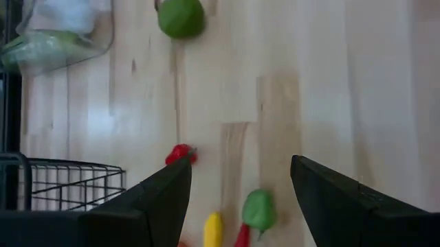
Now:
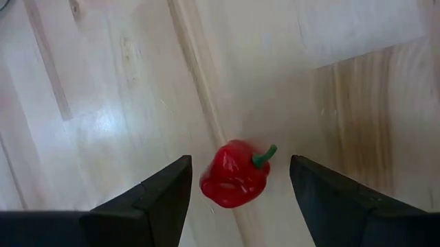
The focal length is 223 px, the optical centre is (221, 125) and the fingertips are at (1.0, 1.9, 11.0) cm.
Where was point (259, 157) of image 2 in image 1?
[190, 151]
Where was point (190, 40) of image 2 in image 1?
[180, 96]
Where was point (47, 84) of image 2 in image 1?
[107, 95]
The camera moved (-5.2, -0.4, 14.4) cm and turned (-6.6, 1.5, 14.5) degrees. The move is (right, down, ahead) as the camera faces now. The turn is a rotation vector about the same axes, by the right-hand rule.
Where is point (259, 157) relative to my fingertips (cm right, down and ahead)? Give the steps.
In image 1: (190, 151)
Lens distortion: small
Without the rotation = (190, 151) rotated by (6.6, -1.5, -14.5) degrees = (189, 133)
Parallax in x = 189 − 259 = -70 px
Pixels from centre = 189 − 221 = -32 px
Depth = (focal length × move right − pixels from centre × move ahead) ÷ parallax = (223 × (-5.2) − (-32) × 14.4) ÷ (-70) = (-1159.6 − (-460.8)) ÷ (-70) = -698.8 ÷ (-70) = 10.0 cm
Right of the camera = (x − centre x) × depth ÷ focal length = (259 − 221) × 10.0 ÷ 223 = 1.7 cm
Down from the camera = (y − centre y) × depth ÷ focal length = (157 − 125) × 10.0 ÷ 223 = 1.4 cm
From the fingertips = (right, down, depth) − fingertips = (1.7, 1.4, 10.0) − (1.0, 1.9, 11.0) = (0.7, -0.5, -1.0) cm
Between the fingers? yes
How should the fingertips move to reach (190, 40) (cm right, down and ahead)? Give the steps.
In image 1: (180, 96)
Lens distortion: small
Without the rotation = (180, 96) rotated by (6.6, -1.5, -14.5) degrees = (164, 82)
Parallax in y = 82 − 40 = 42 px
Pixels from centre = 82 − 125 = -43 px
Depth = (focal length × move down − pixels from centre × move ahead) ÷ parallax = (223 × (-0.4) − (-43) × 14.4) ÷ 42 = (-89.2 − (-619.2)) ÷ 42 = 530 ÷ 42 = 12.6 cm
Right of the camera = (x − centre x) × depth ÷ focal length = (190 − 221) × 12.6 ÷ 223 = -1.8 cm
Down from the camera = (y − centre y) × depth ÷ focal length = (40 − 125) × 12.6 ÷ 223 = -4.8 cm
From the fingertips = (right, down, depth) − fingertips = (-1.8, -4.8, 12.6) − (1.0, 1.9, 11.0) = (-2.8, -6.7, 1.6) cm
Between the fingers? no
